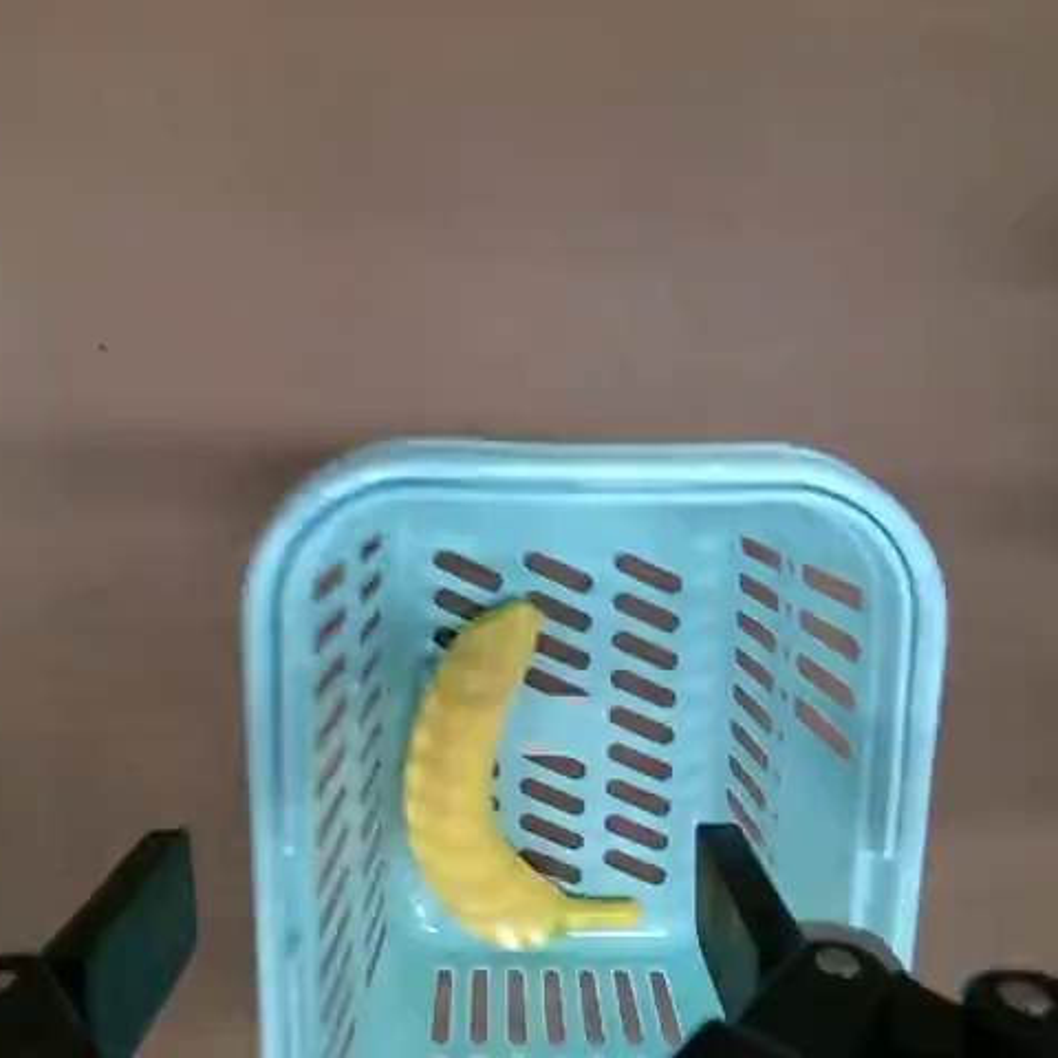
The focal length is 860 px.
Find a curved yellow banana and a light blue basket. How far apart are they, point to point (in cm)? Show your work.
Curved yellow banana: pixel (483, 882), depth ≈ 39.3 cm
Light blue basket: pixel (743, 605), depth ≈ 36.5 cm
Gap in the image plane ≈ 17.2 cm
Depth gap = 39.3 - 36.5 = 2.8 cm
Total distance = √(gap in the image plane² + depth gap²) = √(17.2² + 2.8²) = 17.4 cm
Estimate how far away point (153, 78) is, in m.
0.360
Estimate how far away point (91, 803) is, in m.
0.409
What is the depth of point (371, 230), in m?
0.370
